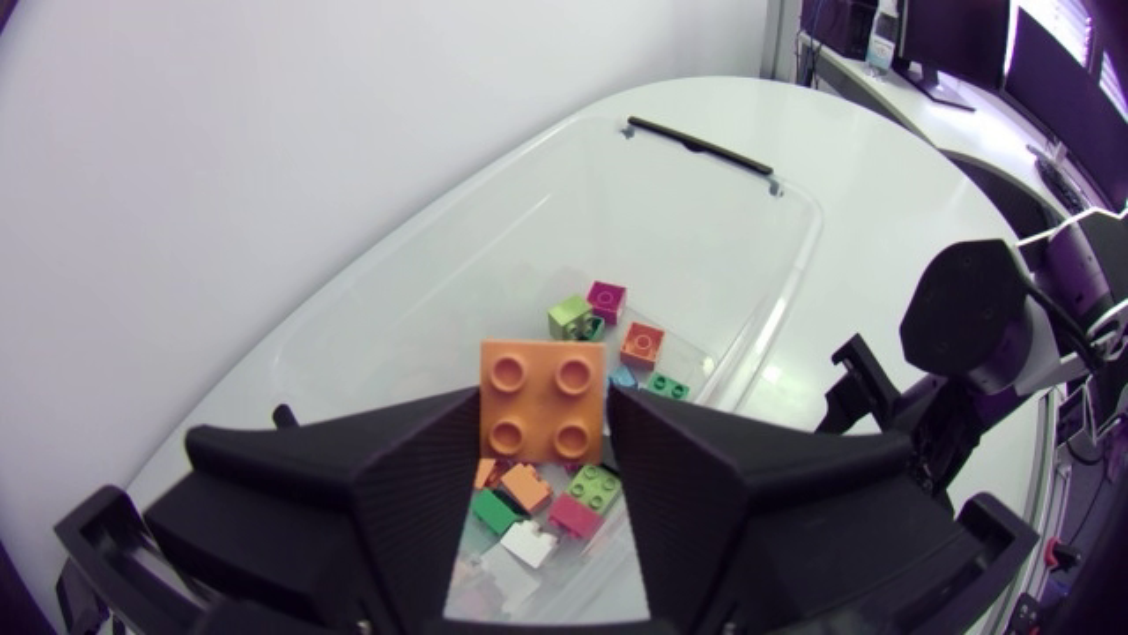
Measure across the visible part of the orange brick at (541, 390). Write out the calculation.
Real size ≈ 3.0 cm
Edges: (540, 460), (543, 342)
Size in the image = sqrt((543 - 540)^2 + (460 - 342)^2) = 118 px
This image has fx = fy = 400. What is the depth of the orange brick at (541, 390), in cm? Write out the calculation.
Distance = focal length * real size / size in the image = 400 * 3.0 / 118 = 10.2 cm
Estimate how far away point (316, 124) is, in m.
0.364
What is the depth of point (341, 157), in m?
0.410
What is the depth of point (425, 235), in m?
0.219
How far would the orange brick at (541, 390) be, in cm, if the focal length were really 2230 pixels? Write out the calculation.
Distance = focal length * real size / size in the image = 2230 * 3.0 / 118 = 56.7 cm
